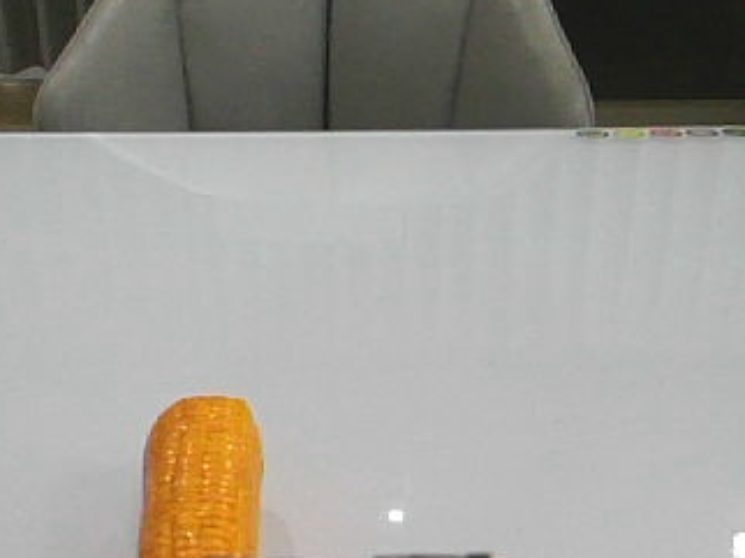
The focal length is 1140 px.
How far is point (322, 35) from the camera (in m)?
1.045
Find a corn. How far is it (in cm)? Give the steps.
Location: (204, 452)
Edges: (141, 532), (257, 541)
Size in the image = sqrt((257 - 141)**2 + (541 - 532)**2) = 116 px
Real size ~ 3.7 cm
Distance = focal length * real size / size in the image = 1140 * 3.7 / 116 = 36.4 cm
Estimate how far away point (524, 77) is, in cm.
96.1
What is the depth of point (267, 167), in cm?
82.3
